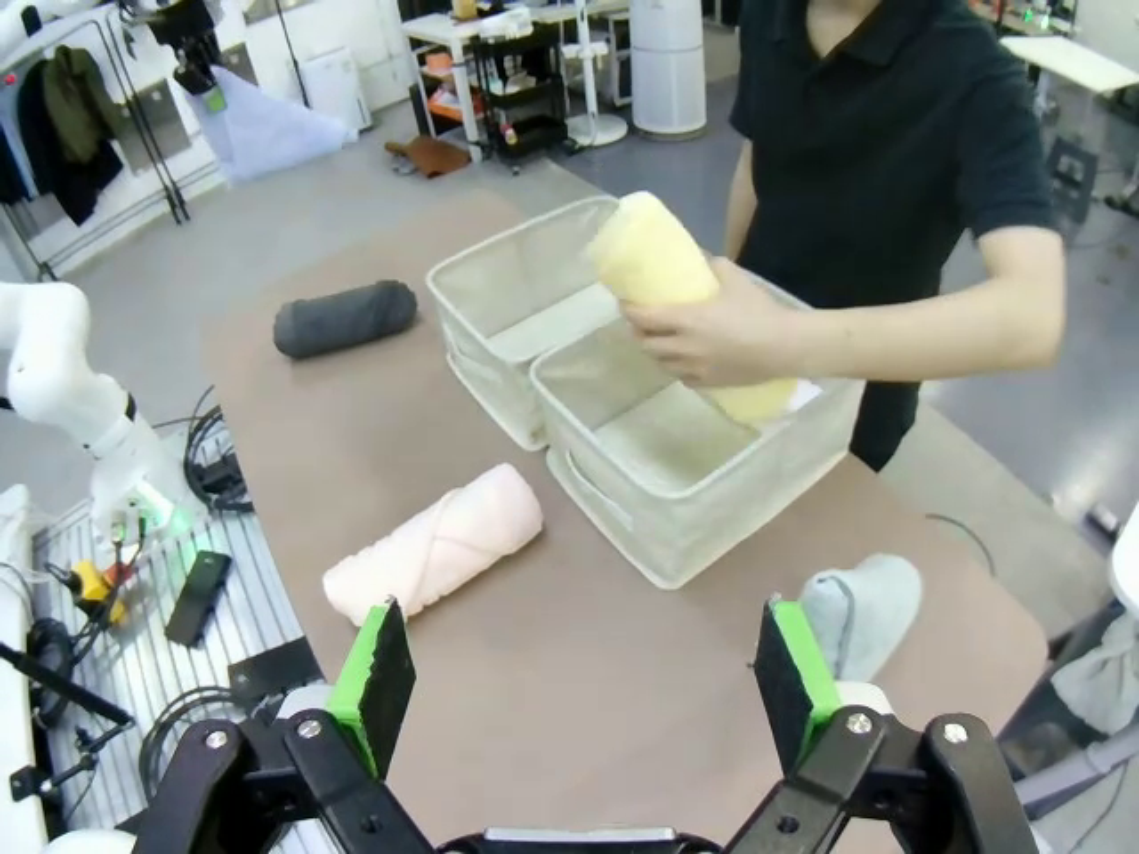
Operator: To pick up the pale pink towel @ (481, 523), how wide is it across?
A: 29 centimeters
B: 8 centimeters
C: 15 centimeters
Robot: B
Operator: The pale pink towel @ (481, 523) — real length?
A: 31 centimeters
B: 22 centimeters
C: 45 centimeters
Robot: B
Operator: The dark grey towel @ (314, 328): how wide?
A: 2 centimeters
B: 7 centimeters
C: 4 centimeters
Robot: B
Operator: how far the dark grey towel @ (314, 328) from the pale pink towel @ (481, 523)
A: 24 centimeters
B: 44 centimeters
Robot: B
